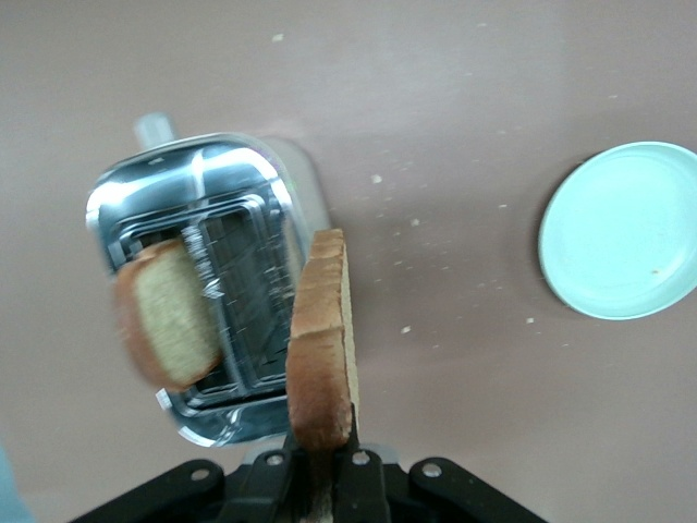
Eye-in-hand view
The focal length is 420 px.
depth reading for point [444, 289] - 50.2 centimeters
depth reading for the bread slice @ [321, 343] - 12.3 centimeters
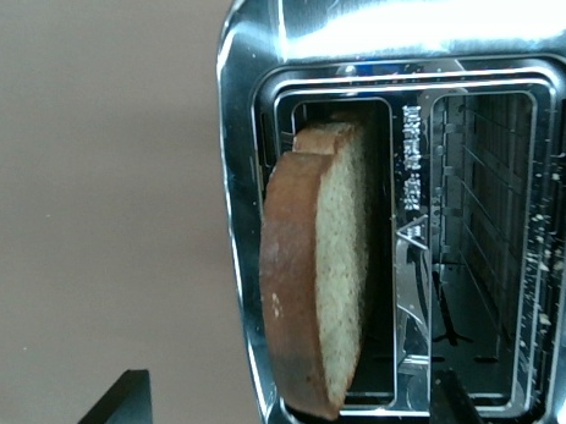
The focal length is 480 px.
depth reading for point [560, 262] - 17.7 centimeters
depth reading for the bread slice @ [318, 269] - 14.8 centimeters
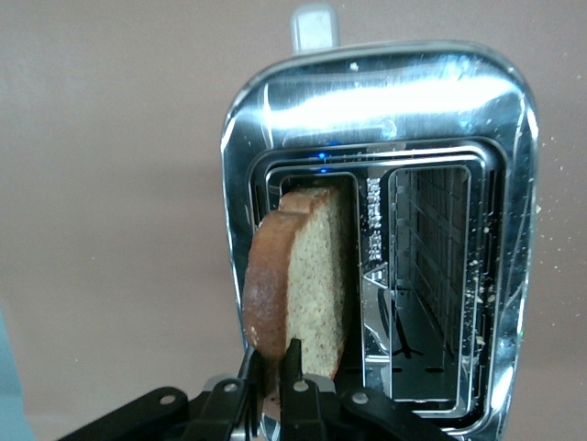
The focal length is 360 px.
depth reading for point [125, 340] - 42.5 centimeters
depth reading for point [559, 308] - 36.3 centimeters
